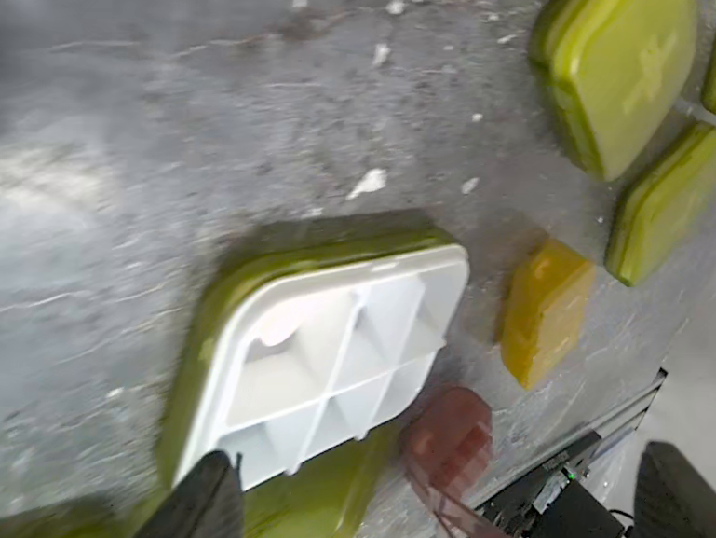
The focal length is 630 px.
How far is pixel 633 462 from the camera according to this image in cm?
78.2

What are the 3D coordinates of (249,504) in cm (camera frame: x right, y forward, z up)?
(-3.3, 22.7, -6.8)

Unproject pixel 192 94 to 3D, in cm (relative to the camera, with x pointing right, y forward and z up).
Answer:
(-3.3, 12.6, 3.3)

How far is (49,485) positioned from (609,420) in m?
0.565

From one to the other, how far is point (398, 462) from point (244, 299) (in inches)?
6.67

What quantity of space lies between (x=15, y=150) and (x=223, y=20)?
4.2 centimetres

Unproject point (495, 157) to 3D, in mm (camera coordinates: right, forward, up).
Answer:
(50, 217, 38)

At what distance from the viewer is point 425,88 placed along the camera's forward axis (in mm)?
171

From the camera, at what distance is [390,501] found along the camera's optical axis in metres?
0.320

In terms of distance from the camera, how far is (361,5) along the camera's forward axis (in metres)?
0.140

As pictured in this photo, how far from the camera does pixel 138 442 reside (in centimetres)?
17.7

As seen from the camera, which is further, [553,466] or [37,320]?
[553,466]

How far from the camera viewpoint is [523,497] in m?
0.482

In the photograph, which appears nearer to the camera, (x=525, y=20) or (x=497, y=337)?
(x=525, y=20)

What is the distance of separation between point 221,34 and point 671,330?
638mm

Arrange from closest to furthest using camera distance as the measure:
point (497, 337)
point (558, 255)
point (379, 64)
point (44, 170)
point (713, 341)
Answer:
point (44, 170), point (379, 64), point (558, 255), point (497, 337), point (713, 341)

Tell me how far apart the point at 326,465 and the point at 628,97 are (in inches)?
6.52

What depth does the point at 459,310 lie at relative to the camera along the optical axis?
10.35 inches

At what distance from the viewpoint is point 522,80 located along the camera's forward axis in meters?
0.202

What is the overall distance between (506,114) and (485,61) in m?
0.029

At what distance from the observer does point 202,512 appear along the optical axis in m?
0.090

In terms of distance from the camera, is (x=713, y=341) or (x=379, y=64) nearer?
(x=379, y=64)

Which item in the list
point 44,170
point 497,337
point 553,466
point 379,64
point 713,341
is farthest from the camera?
point 713,341
